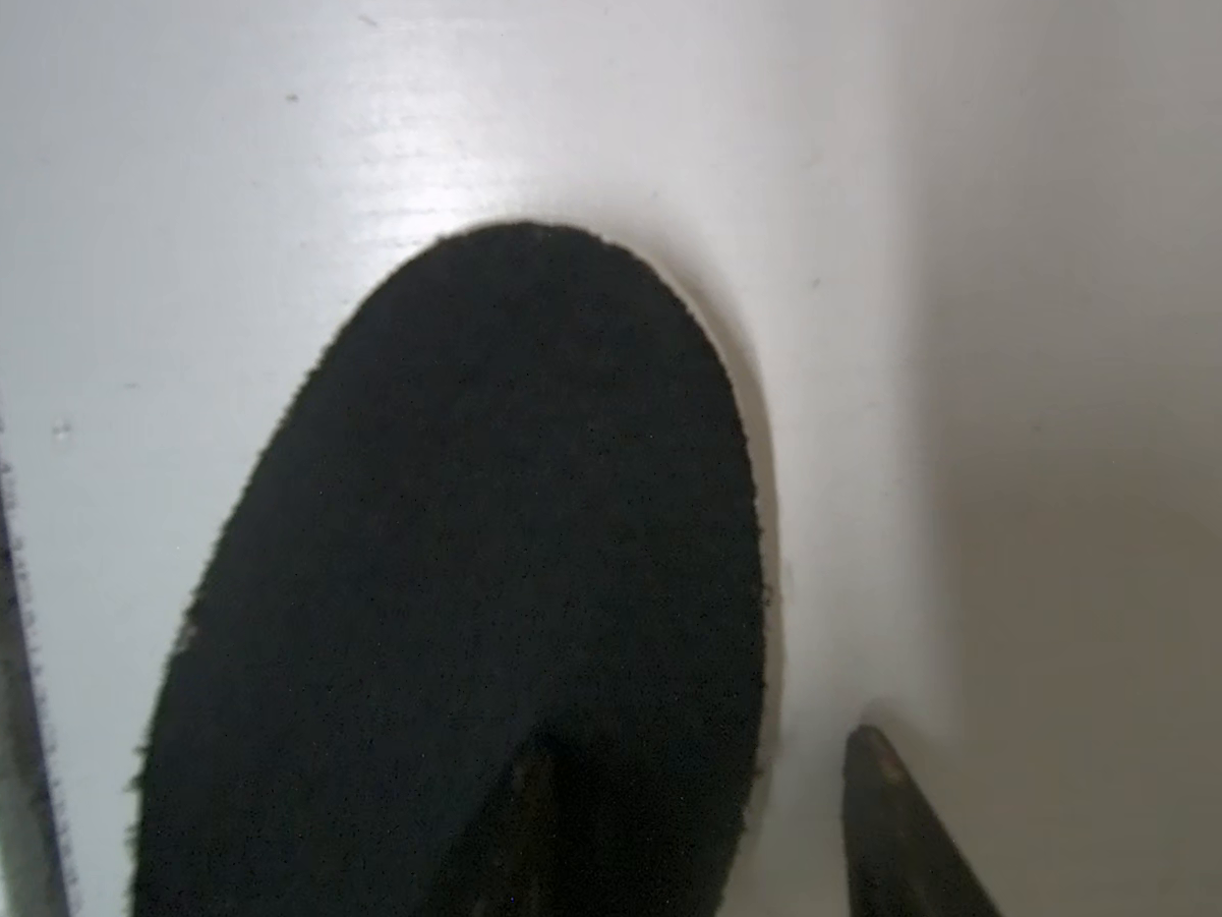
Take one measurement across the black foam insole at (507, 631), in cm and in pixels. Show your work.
True size: about 8.0 cm
Edges: (192, 610), (763, 649)
Size in pixels = sqrt((763 - 192)^2 + (649 - 610)^2) = 572 px
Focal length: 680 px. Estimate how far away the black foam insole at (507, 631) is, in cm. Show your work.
Depth = focal length * true size / size in pixels = 680 * 8.0 / 572 = 9.5 cm
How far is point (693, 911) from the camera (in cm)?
8.8
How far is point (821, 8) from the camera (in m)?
0.091
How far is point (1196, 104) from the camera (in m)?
0.091
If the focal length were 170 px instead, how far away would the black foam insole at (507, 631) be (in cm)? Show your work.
Depth = focal length * true size / size in pixels = 170 * 8.0 / 572 = 2.4 cm
